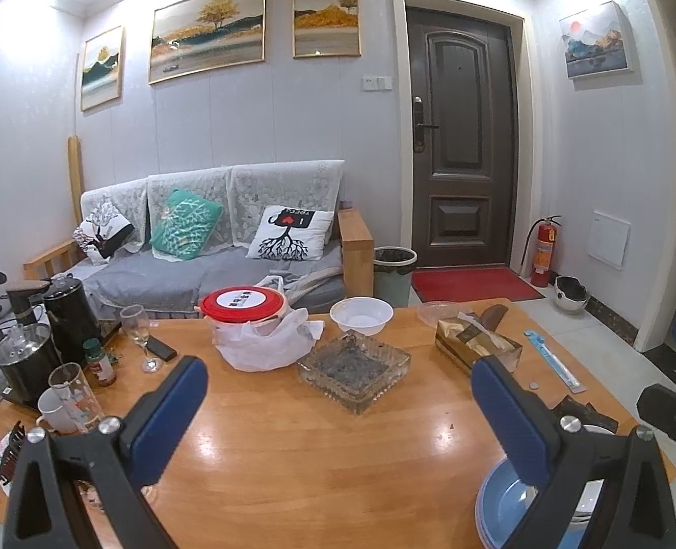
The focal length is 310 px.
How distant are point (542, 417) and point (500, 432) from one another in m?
0.020

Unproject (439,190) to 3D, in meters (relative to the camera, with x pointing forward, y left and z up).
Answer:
(2.102, -0.726, 0.597)

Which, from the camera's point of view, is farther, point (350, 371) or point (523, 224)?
point (523, 224)

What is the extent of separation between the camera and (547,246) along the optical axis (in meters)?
1.821

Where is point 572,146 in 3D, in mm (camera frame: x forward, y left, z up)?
(1528, -1577, 847)

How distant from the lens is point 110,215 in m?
1.593

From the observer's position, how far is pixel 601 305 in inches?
55.58

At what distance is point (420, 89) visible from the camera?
1.822 meters

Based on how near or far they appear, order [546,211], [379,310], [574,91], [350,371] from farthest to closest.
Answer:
[546,211], [574,91], [379,310], [350,371]

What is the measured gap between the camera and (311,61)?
1.550 meters

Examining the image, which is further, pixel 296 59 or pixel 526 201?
pixel 526 201

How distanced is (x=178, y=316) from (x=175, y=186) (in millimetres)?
874

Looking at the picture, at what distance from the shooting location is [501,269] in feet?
7.469

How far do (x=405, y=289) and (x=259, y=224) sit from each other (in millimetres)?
898

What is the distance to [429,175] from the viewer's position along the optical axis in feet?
6.752

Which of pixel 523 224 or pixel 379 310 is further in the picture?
pixel 523 224

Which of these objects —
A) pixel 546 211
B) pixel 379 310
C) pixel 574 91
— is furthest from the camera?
pixel 546 211

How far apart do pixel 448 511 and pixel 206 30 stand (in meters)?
2.349

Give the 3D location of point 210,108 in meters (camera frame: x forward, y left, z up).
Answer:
(1.609, 0.789, 1.012)

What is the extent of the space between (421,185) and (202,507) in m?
2.151

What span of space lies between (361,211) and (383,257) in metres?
0.327

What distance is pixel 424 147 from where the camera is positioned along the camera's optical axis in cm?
198.2

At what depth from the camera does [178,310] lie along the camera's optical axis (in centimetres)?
124.1
